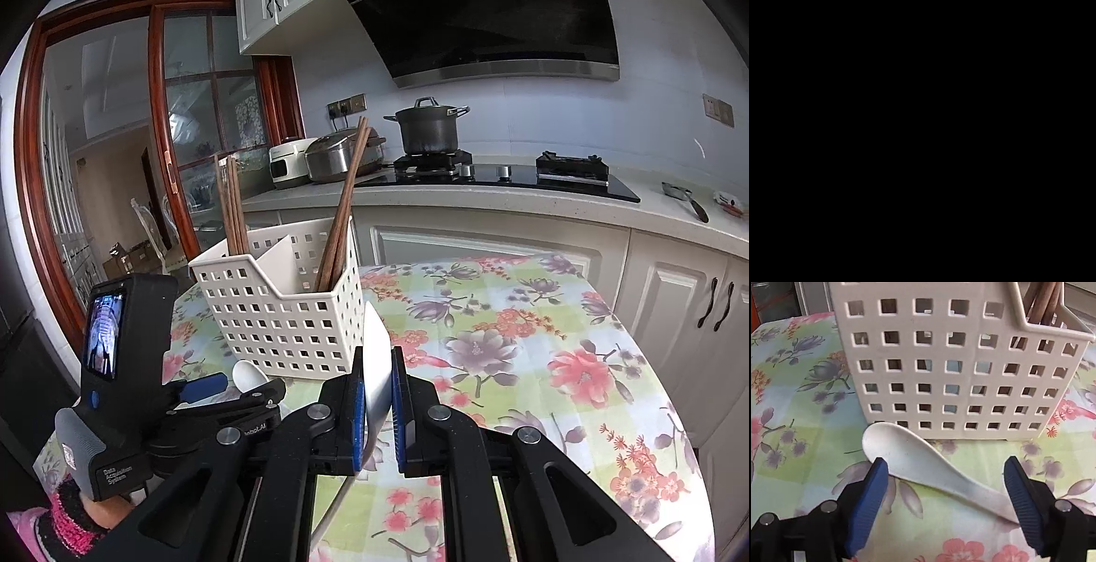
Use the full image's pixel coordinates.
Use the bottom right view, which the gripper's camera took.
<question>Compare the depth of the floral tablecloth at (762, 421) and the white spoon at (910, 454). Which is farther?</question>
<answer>the floral tablecloth</answer>
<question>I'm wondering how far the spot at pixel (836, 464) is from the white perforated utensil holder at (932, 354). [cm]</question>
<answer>12 cm</answer>
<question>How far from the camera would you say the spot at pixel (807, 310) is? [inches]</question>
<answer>39 in</answer>
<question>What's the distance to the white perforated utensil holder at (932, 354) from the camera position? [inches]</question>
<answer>5 in</answer>
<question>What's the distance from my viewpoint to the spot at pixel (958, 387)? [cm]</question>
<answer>14 cm</answer>
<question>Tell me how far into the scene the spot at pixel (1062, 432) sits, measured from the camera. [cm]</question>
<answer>19 cm</answer>
